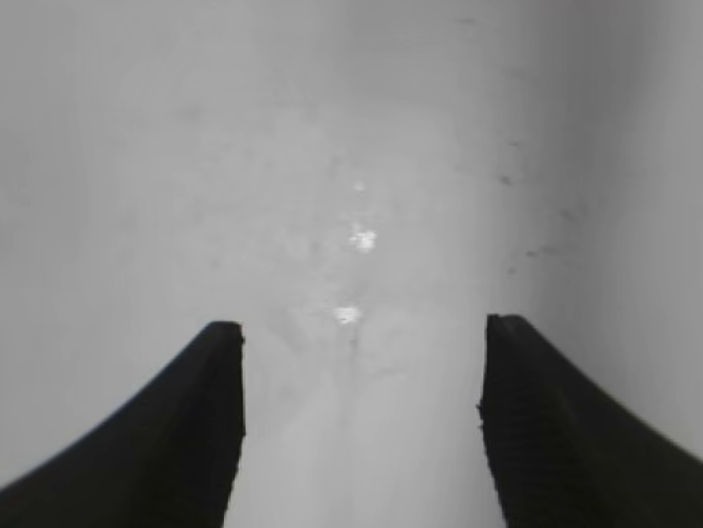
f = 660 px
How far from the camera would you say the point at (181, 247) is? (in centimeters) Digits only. 28.3
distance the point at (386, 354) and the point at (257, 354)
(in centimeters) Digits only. 5.7
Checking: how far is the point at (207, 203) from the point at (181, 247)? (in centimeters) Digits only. 2.3
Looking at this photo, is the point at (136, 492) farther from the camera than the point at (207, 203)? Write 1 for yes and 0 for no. 0
